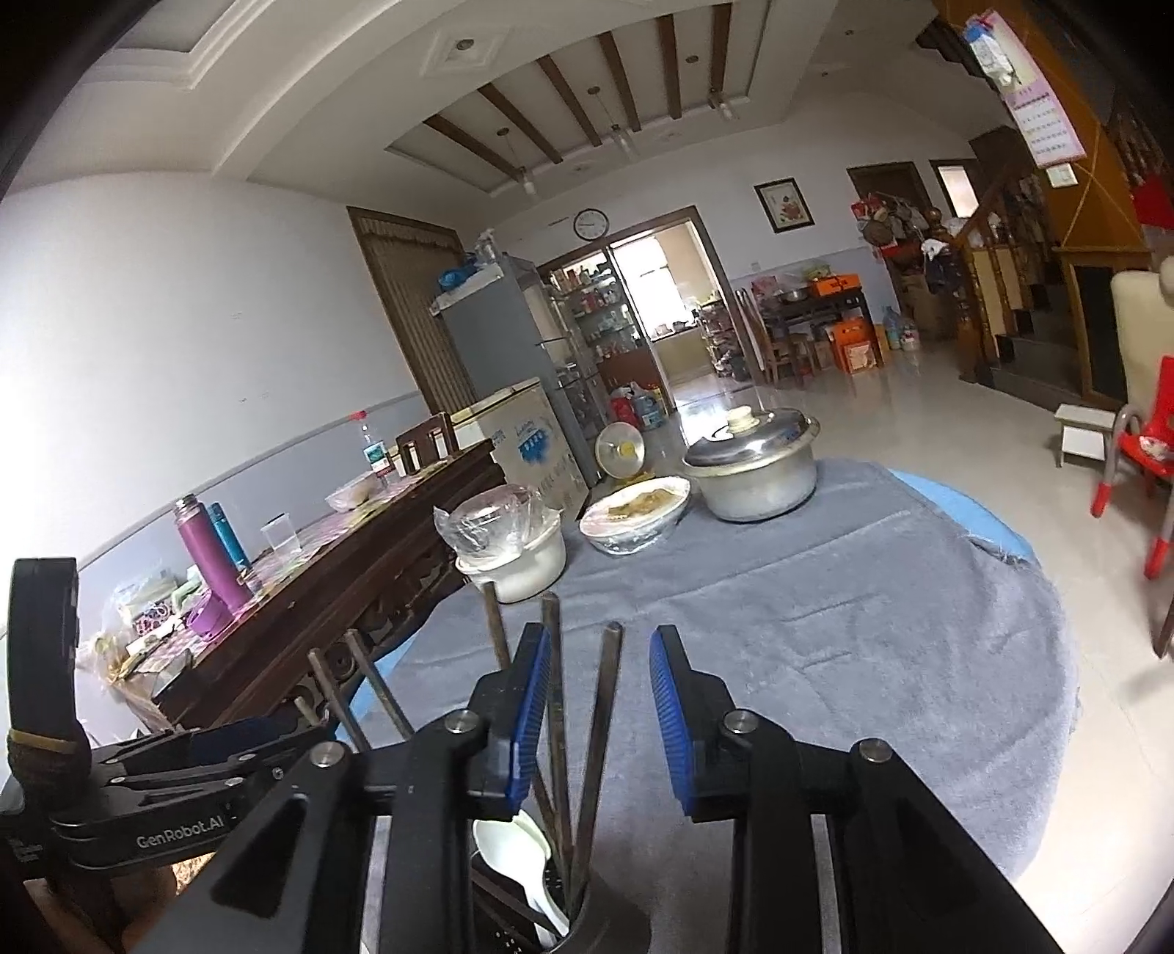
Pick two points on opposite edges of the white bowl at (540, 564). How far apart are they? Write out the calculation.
Real span: about 15.1 cm
Edge pixels: (477, 585), (565, 545)
Apparent span = sqrt((565 - 477)^2 + (585 - 545)^2) = 97 px
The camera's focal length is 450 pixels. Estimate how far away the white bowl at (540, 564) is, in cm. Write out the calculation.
Distance from the camera = focal length * real span / apparent span = 450 * 15.1 / 97 = 70.1 cm
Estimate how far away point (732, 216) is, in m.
3.77
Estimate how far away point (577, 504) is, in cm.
281.7
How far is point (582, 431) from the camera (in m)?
3.19
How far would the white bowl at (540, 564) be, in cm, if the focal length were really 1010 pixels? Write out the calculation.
Distance from the camera = focal length * real span / apparent span = 1010 * 15.1 / 97 = 157.2 cm
